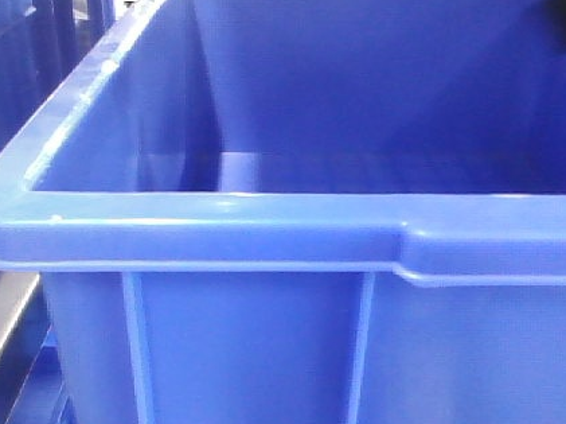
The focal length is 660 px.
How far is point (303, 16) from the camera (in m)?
0.582
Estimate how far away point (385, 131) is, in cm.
62.8
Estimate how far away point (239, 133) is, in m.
0.637
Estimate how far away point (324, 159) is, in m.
0.629
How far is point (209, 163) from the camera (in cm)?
62.9
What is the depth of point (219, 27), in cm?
58.9
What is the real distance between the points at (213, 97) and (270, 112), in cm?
5.6
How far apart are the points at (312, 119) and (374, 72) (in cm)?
7.0
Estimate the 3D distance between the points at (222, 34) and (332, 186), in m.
0.168
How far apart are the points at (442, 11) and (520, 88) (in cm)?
10.4
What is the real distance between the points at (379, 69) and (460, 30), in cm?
7.6
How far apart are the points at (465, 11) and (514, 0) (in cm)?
4.2
